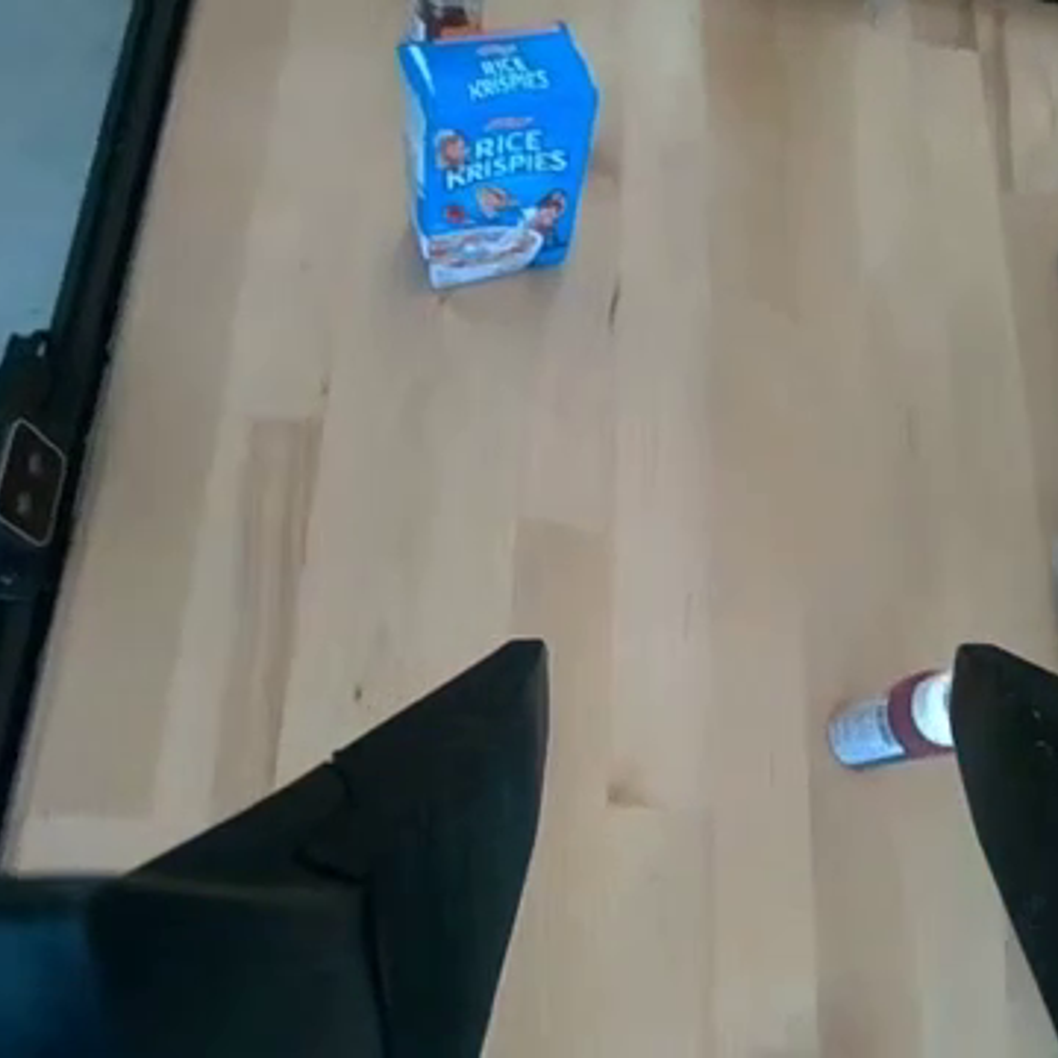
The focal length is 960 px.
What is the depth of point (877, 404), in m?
0.52
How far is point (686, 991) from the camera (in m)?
0.41
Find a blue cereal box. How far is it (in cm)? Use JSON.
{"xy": [504, 92], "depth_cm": 38.2}
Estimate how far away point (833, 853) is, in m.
0.44
